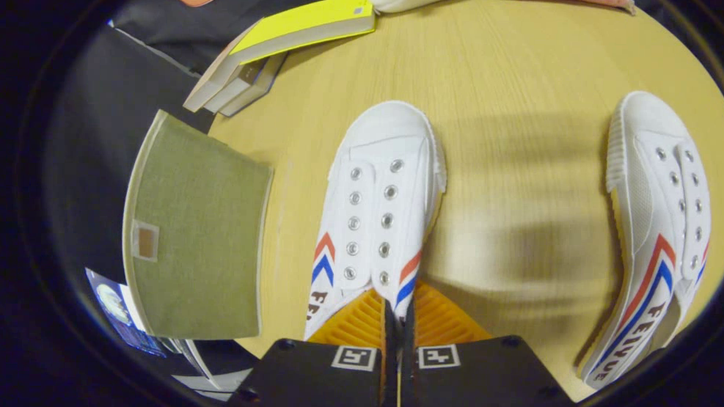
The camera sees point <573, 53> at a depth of 109 mm.
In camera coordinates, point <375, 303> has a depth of 120 mm.
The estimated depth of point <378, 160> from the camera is 151 mm.
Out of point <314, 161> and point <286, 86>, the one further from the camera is point <286, 86>.
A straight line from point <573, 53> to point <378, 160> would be 241 mm long.
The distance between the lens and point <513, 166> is 138 mm.
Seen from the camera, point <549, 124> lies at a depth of 125 mm.
